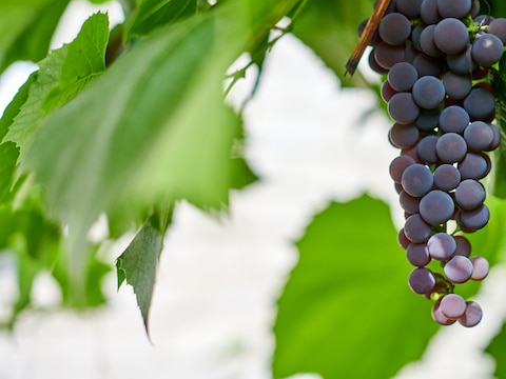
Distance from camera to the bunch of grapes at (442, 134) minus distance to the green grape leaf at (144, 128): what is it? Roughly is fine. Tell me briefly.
12 centimeters more distance.

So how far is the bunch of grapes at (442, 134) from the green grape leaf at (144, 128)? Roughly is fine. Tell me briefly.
Somewhere around 16 centimeters.

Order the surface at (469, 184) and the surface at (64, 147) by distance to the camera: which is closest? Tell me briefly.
The surface at (64, 147), I think.

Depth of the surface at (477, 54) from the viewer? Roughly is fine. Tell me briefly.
Maybe 49 centimeters.

